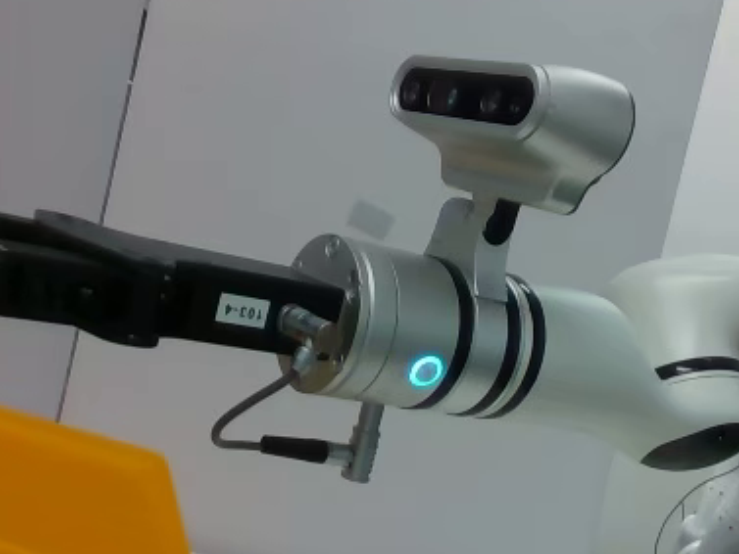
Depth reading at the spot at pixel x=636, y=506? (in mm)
2484 millimeters
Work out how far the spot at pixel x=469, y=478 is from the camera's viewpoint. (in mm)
829 millimeters
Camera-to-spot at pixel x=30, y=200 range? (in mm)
797 millimeters
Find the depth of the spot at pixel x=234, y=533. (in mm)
861 millimeters
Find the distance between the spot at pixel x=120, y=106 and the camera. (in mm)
881 millimeters
